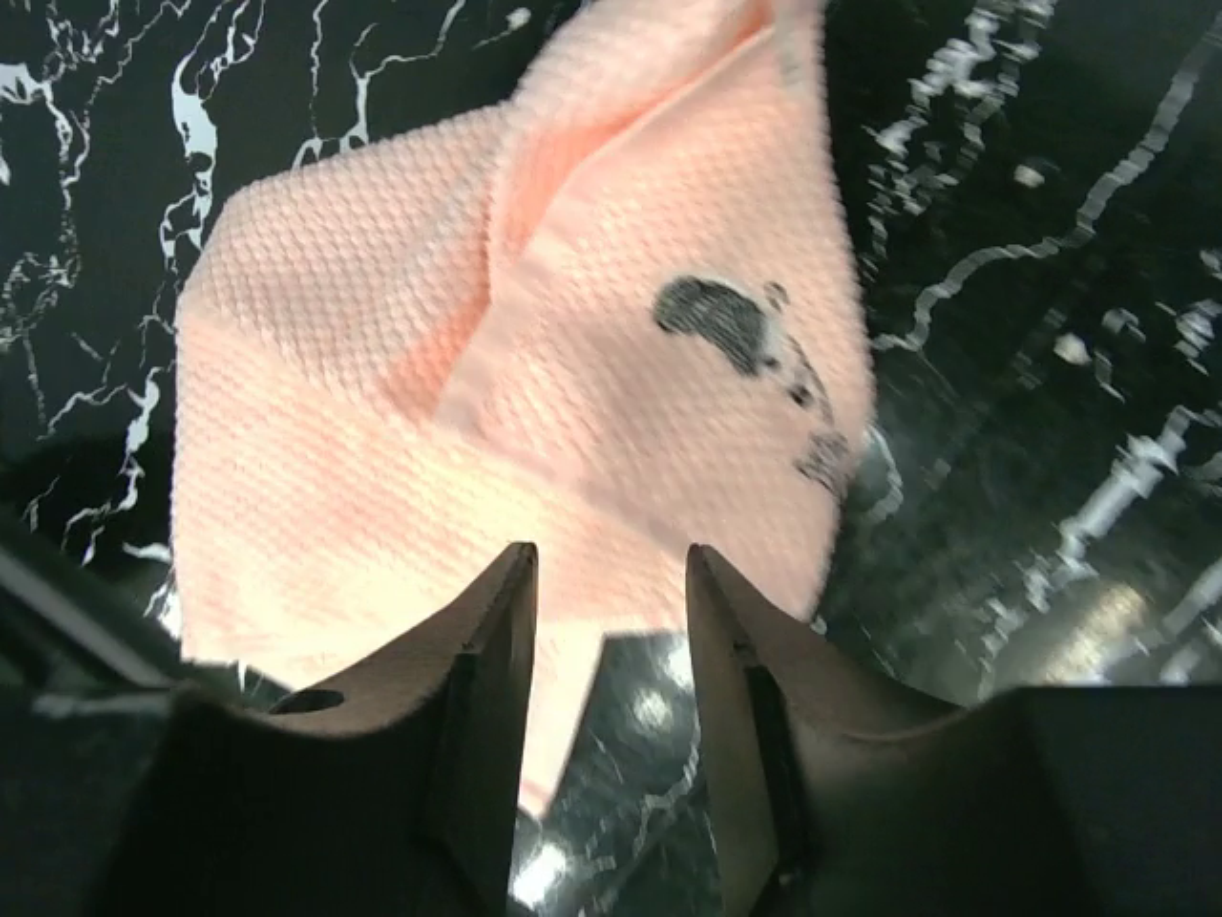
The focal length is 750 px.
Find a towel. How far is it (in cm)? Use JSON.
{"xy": [554, 316], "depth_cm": 20.6}
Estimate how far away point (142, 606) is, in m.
0.293
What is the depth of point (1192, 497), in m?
0.203
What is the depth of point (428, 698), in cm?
7.6
